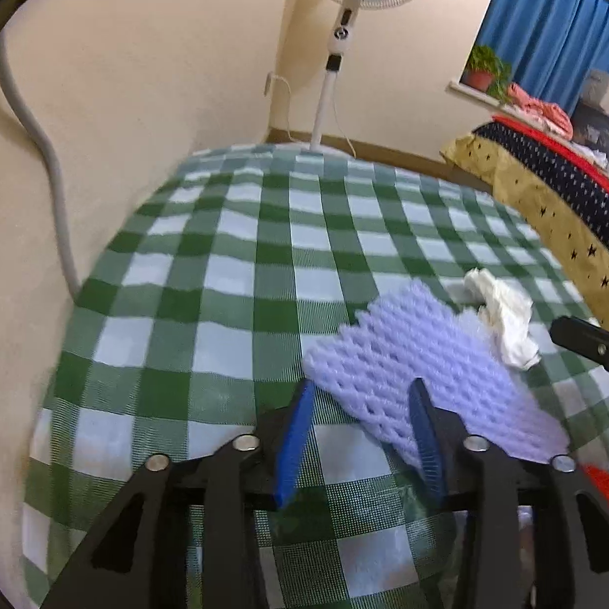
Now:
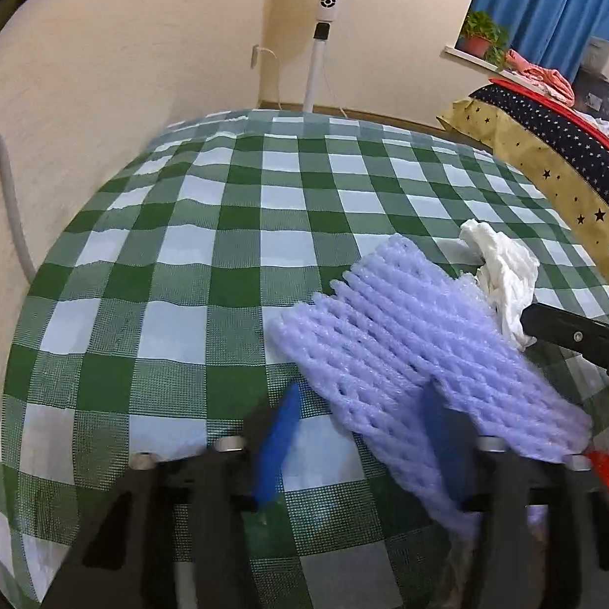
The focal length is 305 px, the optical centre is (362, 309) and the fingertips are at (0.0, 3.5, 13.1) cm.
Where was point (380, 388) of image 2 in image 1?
[401, 403]
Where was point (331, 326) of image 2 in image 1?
[356, 355]
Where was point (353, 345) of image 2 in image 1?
[375, 369]
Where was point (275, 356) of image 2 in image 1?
[311, 376]
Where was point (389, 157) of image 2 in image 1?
[401, 201]
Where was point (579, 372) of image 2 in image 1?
[564, 394]
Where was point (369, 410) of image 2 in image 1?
[395, 423]
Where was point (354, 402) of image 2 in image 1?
[382, 417]
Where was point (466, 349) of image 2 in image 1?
[470, 371]
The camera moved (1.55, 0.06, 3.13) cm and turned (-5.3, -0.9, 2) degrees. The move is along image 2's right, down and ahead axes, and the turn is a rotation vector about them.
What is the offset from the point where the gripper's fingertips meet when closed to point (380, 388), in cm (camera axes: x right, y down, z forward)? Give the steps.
Same point in image 1: (401, 403)
Lens distortion: small
Corrected for the turn = (401, 403) rotated by (5.3, 0.9, -2) degrees = (408, 372)
Parallax in x = 408 - 380 = 28 px
Pixels from centre = 408 - 362 = 46 px
Depth = (focal length × move right - pixels from centre × move ahead) / parallax = (305 × 1.55 - 46 × 3.13) / 28 = (472.75 - 143.98) / 28 = 328.77 / 28 = 11.7 cm
Right of the camera = (x - centre x) × depth / focal length = (380 - 362) × 11.7 / 305 = 0.7 cm
Down from the camera = (y - centre y) × depth / focal length = (388 - 309) × 11.7 / 305 = 3.0 cm
From the fingertips = (right, down, depth) - fingertips = (0.7, 3.0, 11.7) - (0.0, 3.5, 13.1) = (0.7, -0.5, -1.4) cm
Is that point where the fingertips would close? yes
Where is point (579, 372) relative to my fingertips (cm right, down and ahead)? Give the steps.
Same point in image 1: (564, 394)
Lens distortion: too large to triangulate
Depth ≈ 16.3 cm
Right of the camera ≈ 14.5 cm
Down from the camera ≈ 4.2 cm
From the fingertips = (right, down, depth) - fingertips = (14.5, 4.2, 16.3) - (0.0, 3.5, 13.1) = (14.5, 0.7, 3.2) cm
Is that point where the fingertips would close? no
